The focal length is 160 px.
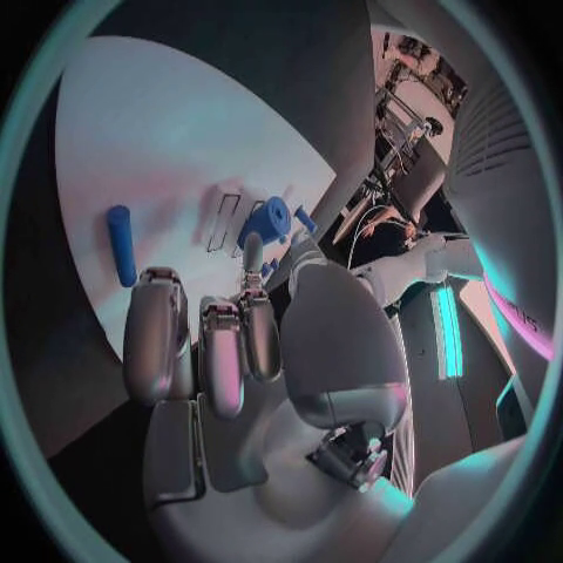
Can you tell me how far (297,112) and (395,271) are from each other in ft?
1.377

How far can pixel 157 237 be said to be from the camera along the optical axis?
101 millimetres

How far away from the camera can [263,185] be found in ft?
0.521

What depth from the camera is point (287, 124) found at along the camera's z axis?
118 millimetres

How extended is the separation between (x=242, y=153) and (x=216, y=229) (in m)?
0.059

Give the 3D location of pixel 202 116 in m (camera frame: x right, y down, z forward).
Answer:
(-0.044, -0.078, 0.068)

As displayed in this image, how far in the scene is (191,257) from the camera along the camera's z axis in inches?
5.88

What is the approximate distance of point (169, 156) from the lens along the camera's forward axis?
7.0 centimetres

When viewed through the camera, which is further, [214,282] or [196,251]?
[214,282]

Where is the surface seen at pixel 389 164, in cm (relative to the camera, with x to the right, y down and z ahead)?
(96.4, -79.4, 100.3)

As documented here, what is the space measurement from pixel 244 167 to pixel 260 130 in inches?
1.13

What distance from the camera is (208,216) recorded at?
13.0 cm

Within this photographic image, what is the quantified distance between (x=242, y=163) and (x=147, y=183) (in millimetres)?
76

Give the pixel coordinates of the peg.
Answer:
(121, 245)

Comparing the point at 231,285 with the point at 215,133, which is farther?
the point at 231,285

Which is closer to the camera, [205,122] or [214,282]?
[205,122]

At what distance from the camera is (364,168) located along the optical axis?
1.429 ft

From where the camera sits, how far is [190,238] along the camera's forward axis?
5.17 inches
